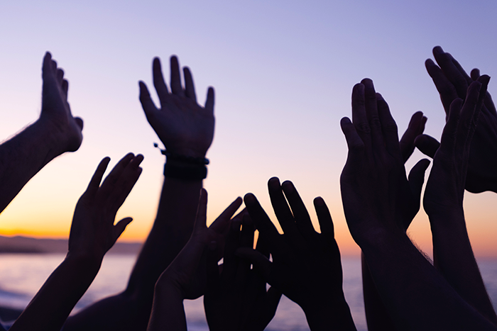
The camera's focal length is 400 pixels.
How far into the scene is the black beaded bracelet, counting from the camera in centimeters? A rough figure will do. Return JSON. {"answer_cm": 60}
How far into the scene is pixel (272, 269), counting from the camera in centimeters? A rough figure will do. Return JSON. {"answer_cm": 44}
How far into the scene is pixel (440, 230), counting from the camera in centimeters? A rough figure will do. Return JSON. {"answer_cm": 40}
